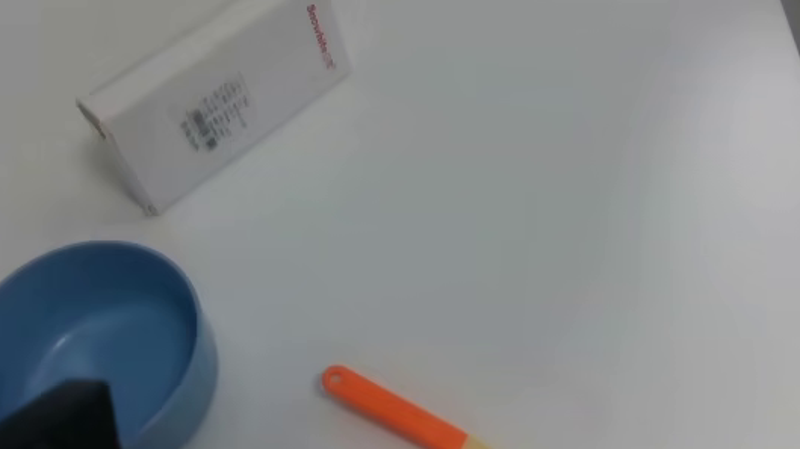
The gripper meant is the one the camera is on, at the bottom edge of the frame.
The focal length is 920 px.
[INFO] the orange handle at (409, 419) depth from viewpoint (centimetres): 43.9
[INFO] forward distance from the jaw tips along the tool axis to the blue bowl at (83, 337) (centimetres): 32.4
[INFO] required lateral move for the blue bowl at (83, 337): left
[INFO] the orange handle at (409, 419) lateral side vs the fingertips: left
